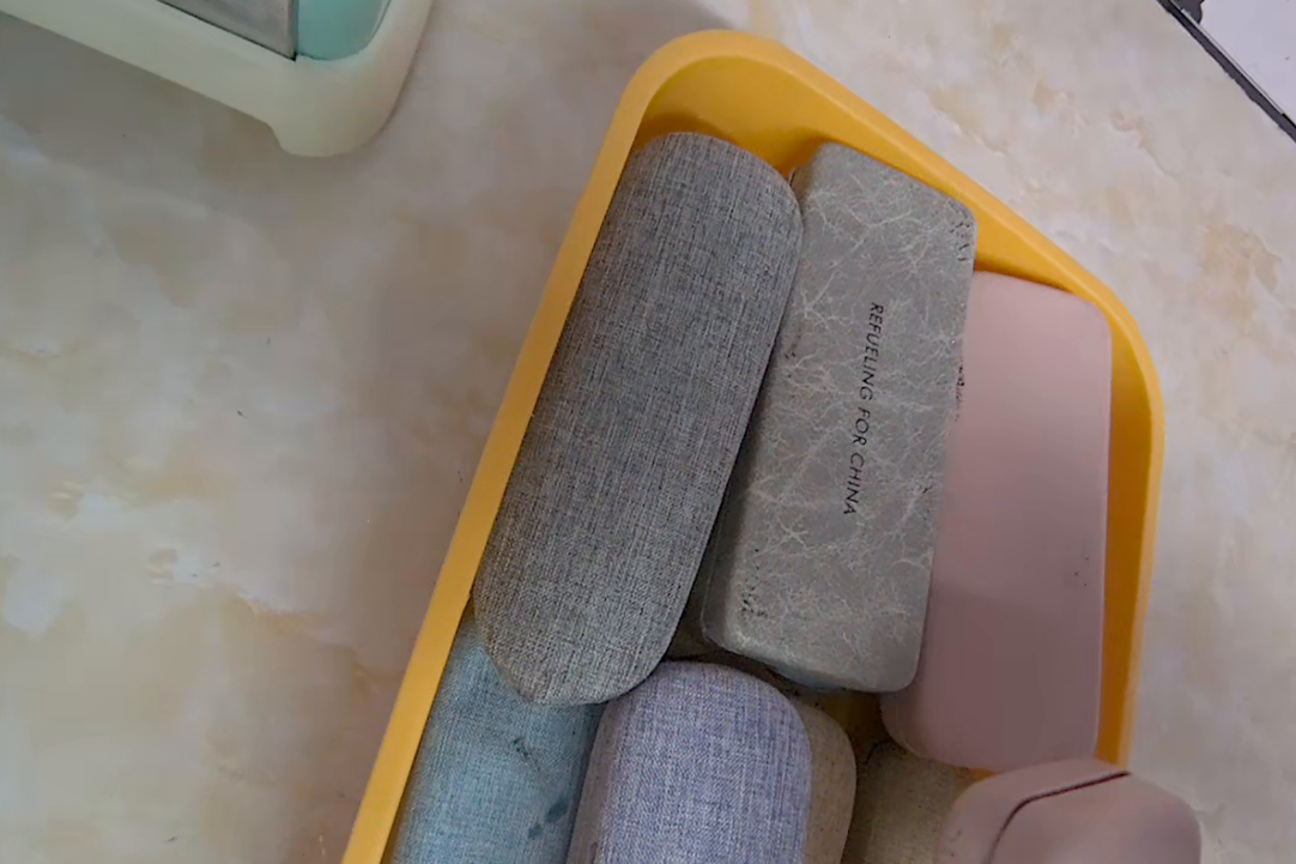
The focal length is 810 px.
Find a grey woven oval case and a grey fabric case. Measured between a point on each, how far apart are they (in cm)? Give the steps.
Grey woven oval case: pixel (647, 398), depth ≈ 21.5 cm
Grey fabric case: pixel (815, 578), depth ≈ 23.5 cm
Gap across the image ≈ 6.7 cm
Depth gap = 23.5 - 21.5 = 2.0 cm
Distance = √(gap across the image² + depth gap²) = √(6.7² + 2.0²) = 7.0 cm
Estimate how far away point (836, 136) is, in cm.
26.7
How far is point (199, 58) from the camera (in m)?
0.209
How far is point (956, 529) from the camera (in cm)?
26.7
